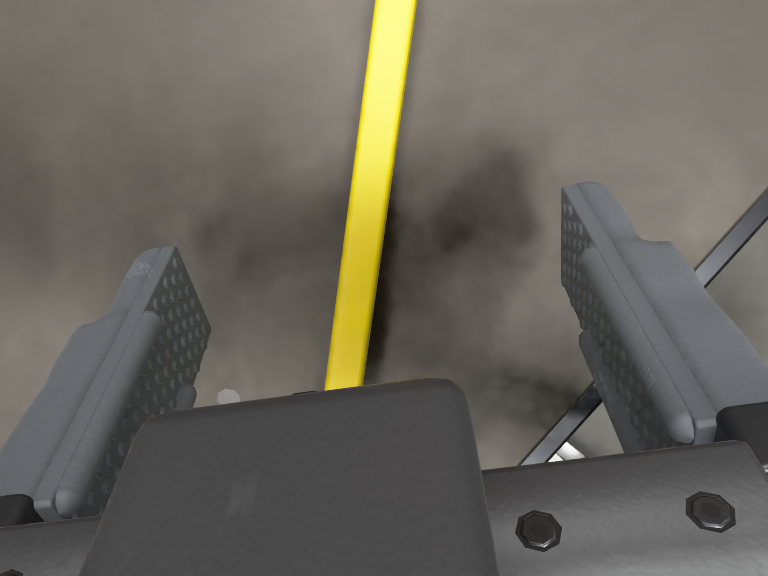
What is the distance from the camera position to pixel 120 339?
0.12 meters

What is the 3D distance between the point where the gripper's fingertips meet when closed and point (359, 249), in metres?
0.02

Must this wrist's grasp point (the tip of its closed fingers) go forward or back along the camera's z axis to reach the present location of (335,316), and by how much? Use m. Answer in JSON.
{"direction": "forward", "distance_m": 0.022}

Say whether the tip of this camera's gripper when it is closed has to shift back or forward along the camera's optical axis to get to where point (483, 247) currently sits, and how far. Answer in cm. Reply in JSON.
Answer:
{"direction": "forward", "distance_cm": 2.7}

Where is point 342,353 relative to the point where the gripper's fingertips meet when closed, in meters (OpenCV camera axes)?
(-0.010, 0.026, 0.023)

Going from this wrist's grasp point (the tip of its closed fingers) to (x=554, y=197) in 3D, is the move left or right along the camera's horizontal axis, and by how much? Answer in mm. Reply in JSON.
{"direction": "right", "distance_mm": 53}

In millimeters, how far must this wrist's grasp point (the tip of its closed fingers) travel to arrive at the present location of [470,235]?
40

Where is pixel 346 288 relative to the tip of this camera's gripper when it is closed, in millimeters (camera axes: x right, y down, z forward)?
(-8, 7, 20)

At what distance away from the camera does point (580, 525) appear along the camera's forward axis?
0.07m

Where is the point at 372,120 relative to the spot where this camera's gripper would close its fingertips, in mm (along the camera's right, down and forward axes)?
(-1, -40, 12)

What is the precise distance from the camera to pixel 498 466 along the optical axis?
0.20 metres

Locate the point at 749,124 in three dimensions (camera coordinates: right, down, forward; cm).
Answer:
(10.4, -4.7, 17.5)

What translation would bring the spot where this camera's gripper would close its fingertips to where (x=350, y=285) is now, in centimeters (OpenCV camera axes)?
(-0.7, 0.6, 1.9)

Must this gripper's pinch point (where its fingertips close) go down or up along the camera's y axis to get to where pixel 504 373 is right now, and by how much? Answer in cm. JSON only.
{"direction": "down", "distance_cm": 3.3}

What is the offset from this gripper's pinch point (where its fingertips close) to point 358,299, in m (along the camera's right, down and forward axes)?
(-0.005, 0.010, 0.020)

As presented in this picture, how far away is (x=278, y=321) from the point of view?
0.19 m

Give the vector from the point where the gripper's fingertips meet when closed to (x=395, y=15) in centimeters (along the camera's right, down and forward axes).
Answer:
(0.6, -6.7, 0.7)

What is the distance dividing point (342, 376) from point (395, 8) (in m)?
0.10
